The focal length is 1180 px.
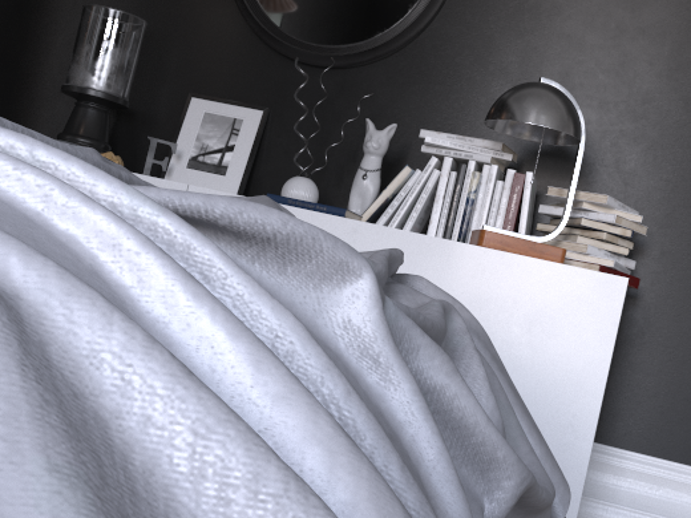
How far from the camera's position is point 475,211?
407cm

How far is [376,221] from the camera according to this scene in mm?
4207

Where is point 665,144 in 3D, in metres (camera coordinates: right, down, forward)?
(1.16, -0.42, 4.26)

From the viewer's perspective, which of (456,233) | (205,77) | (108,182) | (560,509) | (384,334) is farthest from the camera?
(205,77)

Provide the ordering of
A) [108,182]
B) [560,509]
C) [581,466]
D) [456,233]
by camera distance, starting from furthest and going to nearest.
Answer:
[456,233], [581,466], [560,509], [108,182]

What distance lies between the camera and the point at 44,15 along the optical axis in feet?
15.9

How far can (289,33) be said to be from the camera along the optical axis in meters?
4.58

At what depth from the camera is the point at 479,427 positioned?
1.47 m

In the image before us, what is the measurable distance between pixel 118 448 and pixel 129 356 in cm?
5

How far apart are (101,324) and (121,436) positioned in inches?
2.5

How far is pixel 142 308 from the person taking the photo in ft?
2.57

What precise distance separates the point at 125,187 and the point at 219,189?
3.61 metres

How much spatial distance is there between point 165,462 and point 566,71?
3.91 metres

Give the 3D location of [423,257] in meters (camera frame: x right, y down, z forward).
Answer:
(0.25, -0.01, 3.76)

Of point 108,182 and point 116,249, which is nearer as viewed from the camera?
point 116,249

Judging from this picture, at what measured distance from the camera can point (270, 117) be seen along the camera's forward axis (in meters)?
4.60

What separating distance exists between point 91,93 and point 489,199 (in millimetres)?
1576

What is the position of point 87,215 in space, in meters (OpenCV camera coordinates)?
(-0.18, -0.03, 0.81)

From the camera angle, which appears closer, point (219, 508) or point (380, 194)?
point (219, 508)

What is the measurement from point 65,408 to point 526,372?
10.3 ft

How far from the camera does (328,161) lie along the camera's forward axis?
453cm

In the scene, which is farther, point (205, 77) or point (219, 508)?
point (205, 77)

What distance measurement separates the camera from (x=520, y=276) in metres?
3.68
